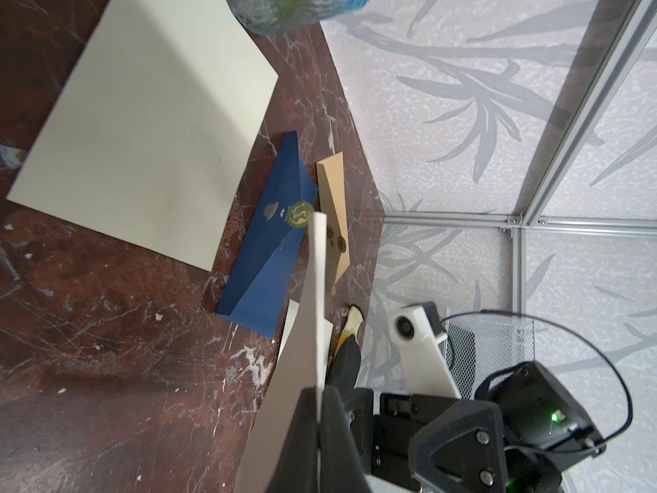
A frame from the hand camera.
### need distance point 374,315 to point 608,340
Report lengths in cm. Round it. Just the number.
55

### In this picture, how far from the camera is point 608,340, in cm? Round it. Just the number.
66

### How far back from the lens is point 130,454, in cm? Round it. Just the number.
20

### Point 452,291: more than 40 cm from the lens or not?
Yes.

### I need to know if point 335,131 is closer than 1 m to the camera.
Yes.

